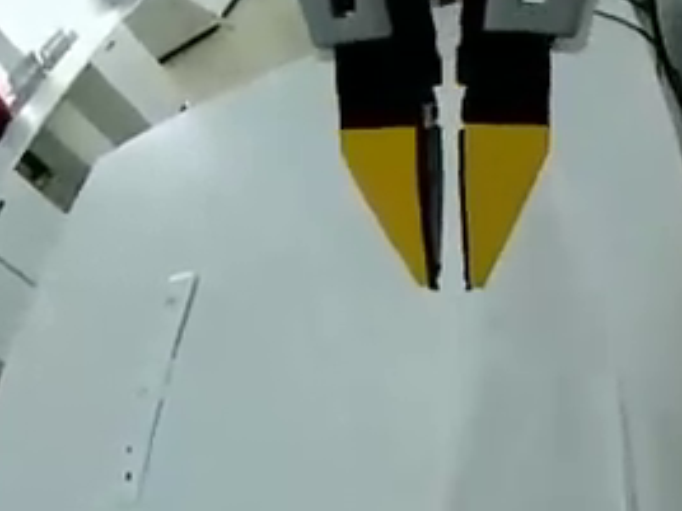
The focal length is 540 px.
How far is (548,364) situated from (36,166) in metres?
3.145

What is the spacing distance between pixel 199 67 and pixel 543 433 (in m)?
3.710

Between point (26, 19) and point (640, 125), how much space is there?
5.741 meters

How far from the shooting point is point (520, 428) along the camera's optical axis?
35.5 centimetres

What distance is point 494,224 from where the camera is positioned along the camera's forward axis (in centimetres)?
13.2

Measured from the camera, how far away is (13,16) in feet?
14.353

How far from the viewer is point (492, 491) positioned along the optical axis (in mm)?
340

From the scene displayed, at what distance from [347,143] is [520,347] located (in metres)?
0.303

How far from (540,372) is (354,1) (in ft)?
1.052

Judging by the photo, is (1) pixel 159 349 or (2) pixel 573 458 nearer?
(2) pixel 573 458

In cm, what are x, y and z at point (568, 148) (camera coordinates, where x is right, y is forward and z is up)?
(21.4, 47.8, 10.6)

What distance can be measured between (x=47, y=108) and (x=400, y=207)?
9.773 feet

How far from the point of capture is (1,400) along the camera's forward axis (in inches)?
34.56

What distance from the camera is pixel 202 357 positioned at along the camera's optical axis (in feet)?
1.944

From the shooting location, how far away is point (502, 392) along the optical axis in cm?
38.0

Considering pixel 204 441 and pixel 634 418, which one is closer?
pixel 634 418

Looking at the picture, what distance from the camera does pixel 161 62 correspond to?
4.215 metres

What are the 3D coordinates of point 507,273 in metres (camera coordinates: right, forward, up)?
(0.139, 0.438, -0.014)

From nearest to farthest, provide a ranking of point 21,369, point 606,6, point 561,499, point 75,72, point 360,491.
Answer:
point 561,499, point 360,491, point 606,6, point 21,369, point 75,72

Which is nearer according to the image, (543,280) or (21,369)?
(543,280)

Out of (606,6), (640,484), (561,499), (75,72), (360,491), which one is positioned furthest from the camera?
(75,72)

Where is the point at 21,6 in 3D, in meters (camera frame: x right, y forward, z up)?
(-3.294, 4.276, 2.479)

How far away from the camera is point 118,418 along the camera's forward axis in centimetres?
62.2
